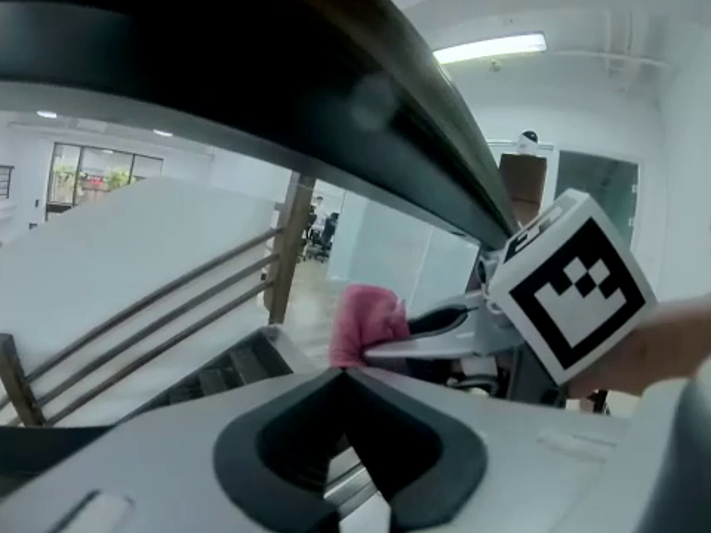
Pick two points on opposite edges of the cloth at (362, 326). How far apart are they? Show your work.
True size: about 5.9 cm
Edges: (334, 326), (408, 326)
Apparent size = 408 - 334 = 74 px
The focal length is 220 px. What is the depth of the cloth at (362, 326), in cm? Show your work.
Depth = focal length * true size / apparent size = 220 * 5.9 / 74 = 17.5 cm
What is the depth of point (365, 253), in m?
3.26
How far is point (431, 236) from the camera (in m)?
2.56
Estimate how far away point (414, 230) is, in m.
2.73
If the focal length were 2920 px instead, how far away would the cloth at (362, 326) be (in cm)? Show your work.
Depth = focal length * true size / apparent size = 2920 * 5.9 / 74 = 232.8 cm
